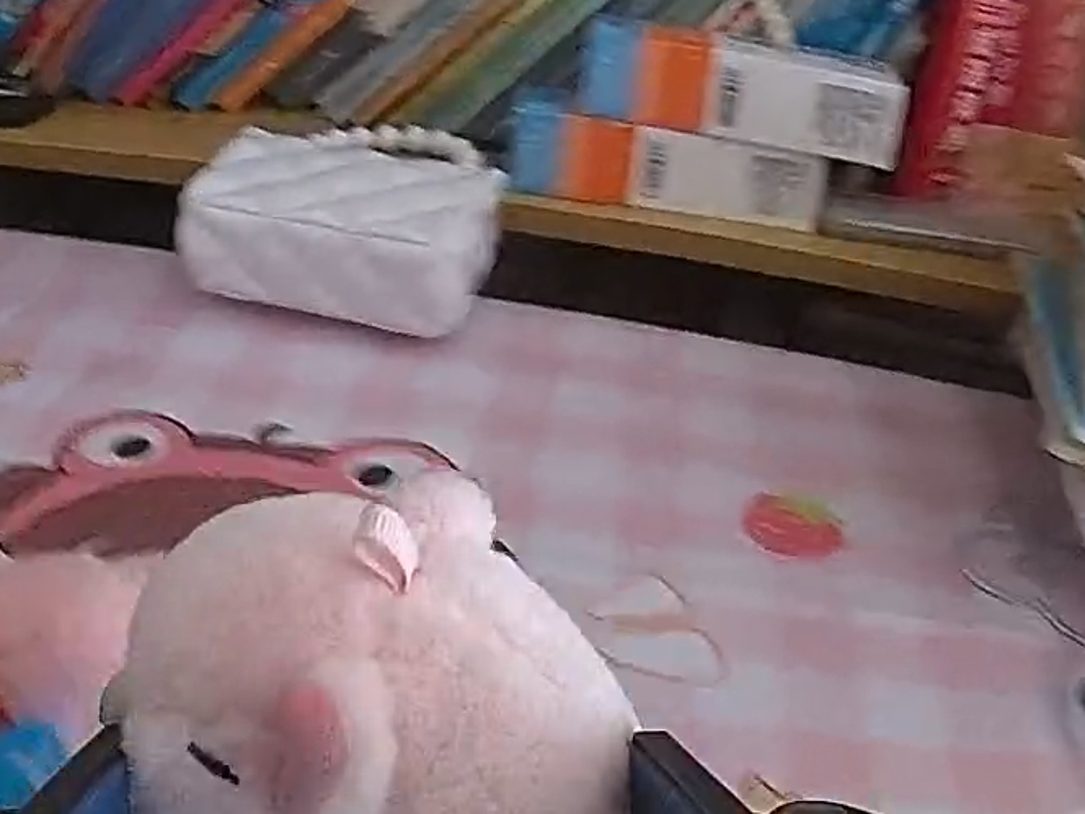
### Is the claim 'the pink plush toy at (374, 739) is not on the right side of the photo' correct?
yes

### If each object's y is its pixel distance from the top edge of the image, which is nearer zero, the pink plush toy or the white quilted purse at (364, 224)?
the white quilted purse

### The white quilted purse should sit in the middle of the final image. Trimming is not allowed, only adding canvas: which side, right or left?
left

